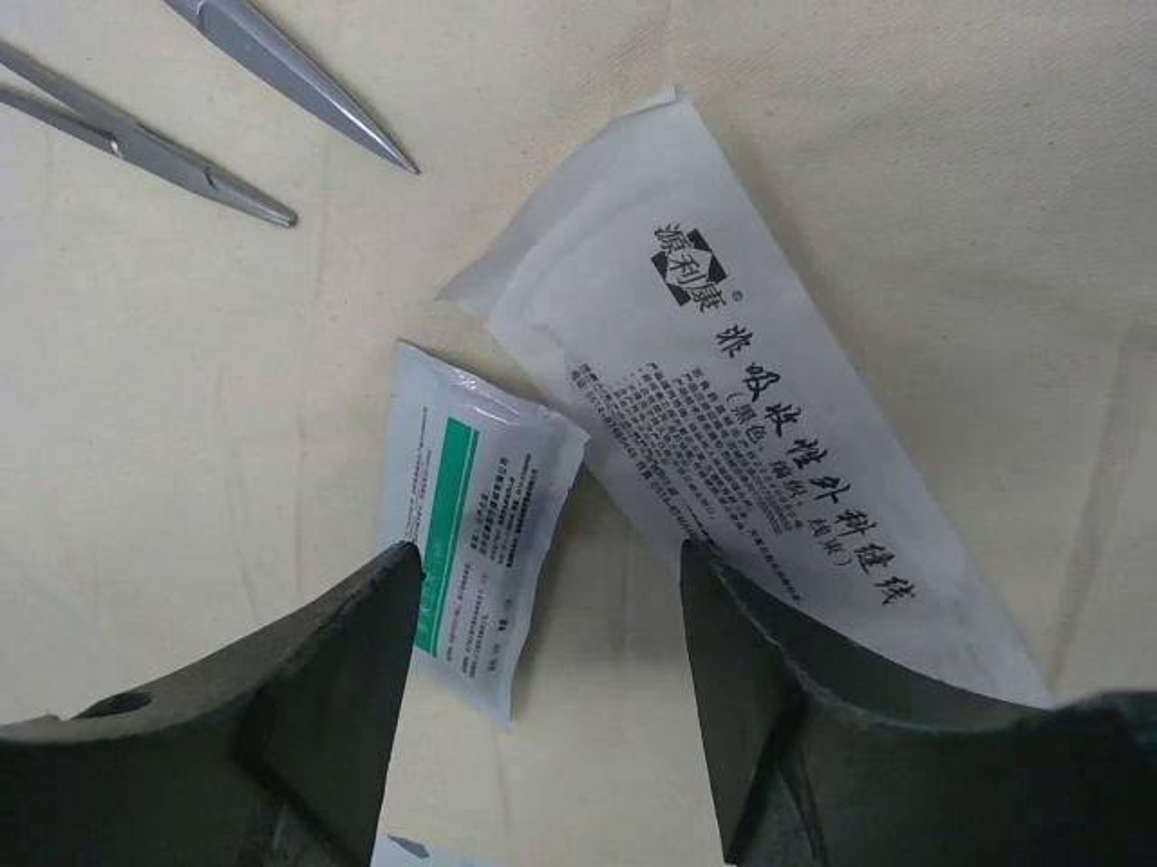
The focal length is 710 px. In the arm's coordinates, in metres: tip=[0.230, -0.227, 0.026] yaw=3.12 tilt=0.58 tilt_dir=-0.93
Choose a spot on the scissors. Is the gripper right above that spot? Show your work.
Scissors: pixel (102, 125)
Spot straight below the gripper: (567, 535)
Error right in the picture ≈ -0.111 m
Error up in the picture ≈ 0.083 m
Picture right, in the arm's axes = (cos(yaw), sin(yaw)) = (cos(3.12), sin(3.12)) = (-1.000, 0.022)
Picture up, in the arm's axes = (-sin(yaw), cos(yaw)) = (-0.022, -1.000)
Move = error right · picture right + error up · picture up = -0.111 · (-1.000, 0.022) + 0.083 · (-0.022, -1.000) = (0.109, -0.085) m
Goal = tip + move = (0.230, -0.227) + (0.109, -0.085) = (0.339, -0.312) m
Length of the move = √(0.109² + (-0.085)²) = 0.138 m
Lined up (within 0.02 m)? 0.138 ≥ 0.02, so no
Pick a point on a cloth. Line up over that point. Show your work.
Cloth: pixel (942, 161)
Spot straight below the gripper: (567, 535)
Error right in the picture ≈ 0.061 m
Error up in the picture ≈ 0.078 m
Picture right, in the arm's axes = (cos(yaw), sin(yaw)) = (cos(3.12), sin(3.12)) = (-1.000, 0.022)
Picture up, in the arm's axes = (-sin(yaw), cos(yaw)) = (-0.022, -1.000)
Move = error right · picture right + error up · picture up = 0.061 · (-1.000, 0.022) + 0.078 · (-0.022, -1.000) = (-0.063, -0.077) m
Goal = tip + move = (0.230, -0.227) + (-0.063, -0.077) = (0.167, -0.304) m
Length of the move = √((-0.063)² + (-0.077)²) = 0.099 m
Lined up before the move (within 0.02 m)? 0.099 ≥ 0.02, so no
